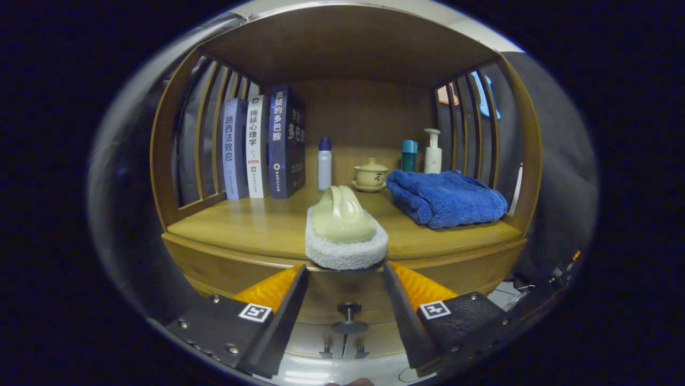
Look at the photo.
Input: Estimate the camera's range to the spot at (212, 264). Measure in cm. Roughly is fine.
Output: 14 cm
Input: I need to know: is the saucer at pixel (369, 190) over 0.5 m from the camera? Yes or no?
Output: no
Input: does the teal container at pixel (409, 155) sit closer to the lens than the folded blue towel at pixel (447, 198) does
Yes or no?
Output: no
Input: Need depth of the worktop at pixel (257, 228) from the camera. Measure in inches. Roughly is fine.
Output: 7 in
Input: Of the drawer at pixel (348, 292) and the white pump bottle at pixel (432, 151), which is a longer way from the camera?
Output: the white pump bottle
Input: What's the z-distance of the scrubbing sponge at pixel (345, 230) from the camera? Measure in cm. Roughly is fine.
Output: 14 cm
